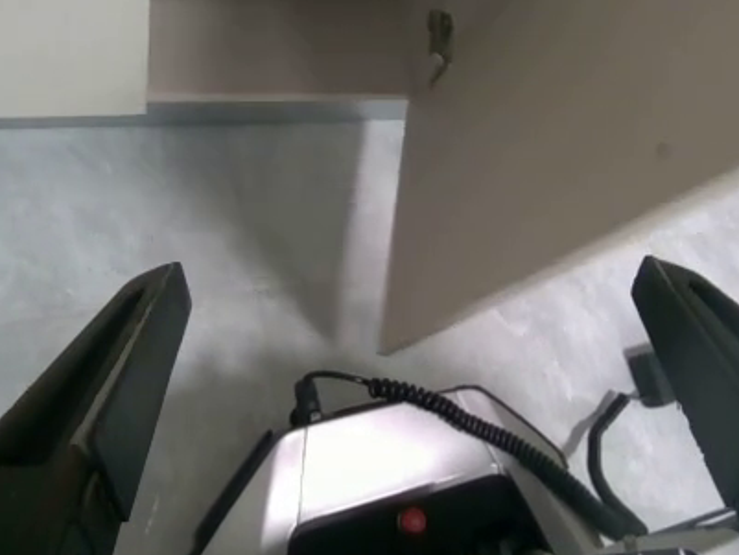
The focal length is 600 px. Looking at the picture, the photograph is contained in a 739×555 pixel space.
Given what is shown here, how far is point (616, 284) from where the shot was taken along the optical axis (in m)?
1.105

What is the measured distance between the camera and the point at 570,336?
1.037 metres

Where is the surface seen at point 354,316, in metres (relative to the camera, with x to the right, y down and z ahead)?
(-0.025, 0.059, 0.908)

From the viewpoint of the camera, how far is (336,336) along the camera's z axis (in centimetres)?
88.8

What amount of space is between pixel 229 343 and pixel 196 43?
401 mm

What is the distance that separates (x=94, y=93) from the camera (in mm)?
702

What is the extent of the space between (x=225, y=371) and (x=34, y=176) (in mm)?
360

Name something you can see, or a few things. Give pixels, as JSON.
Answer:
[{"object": "door", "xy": [649, 133]}]

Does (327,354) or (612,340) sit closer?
(327,354)

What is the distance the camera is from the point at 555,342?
3.358ft

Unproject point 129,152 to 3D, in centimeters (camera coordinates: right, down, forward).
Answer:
(-33.7, -17.5, 84.4)

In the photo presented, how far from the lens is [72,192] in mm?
803

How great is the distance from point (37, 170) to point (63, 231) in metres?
0.089

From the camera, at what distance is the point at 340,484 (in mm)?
585

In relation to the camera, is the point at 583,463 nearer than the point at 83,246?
No

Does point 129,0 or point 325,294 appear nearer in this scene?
point 129,0

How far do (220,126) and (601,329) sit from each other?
73.1 centimetres

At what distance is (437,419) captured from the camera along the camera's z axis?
25.48 inches
